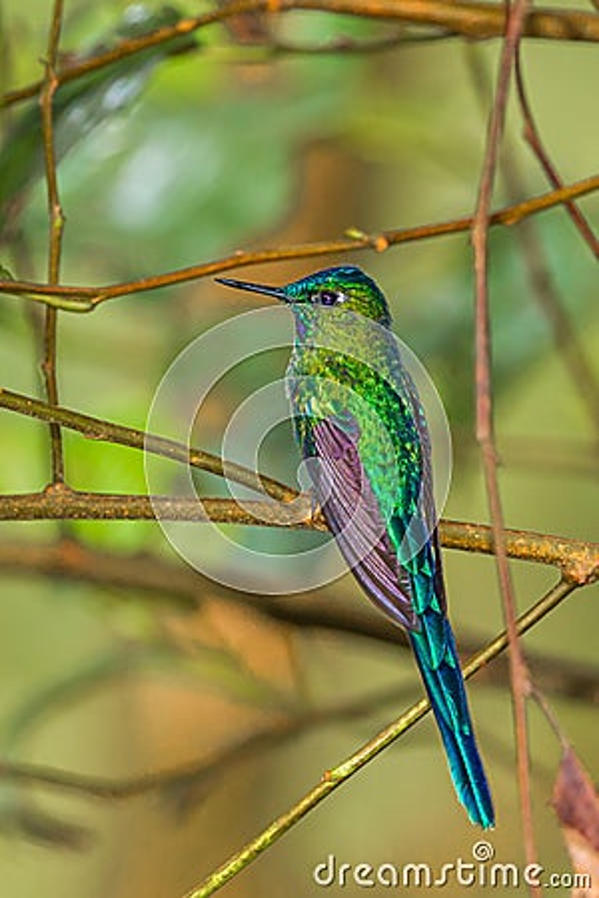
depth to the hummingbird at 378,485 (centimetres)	56.2
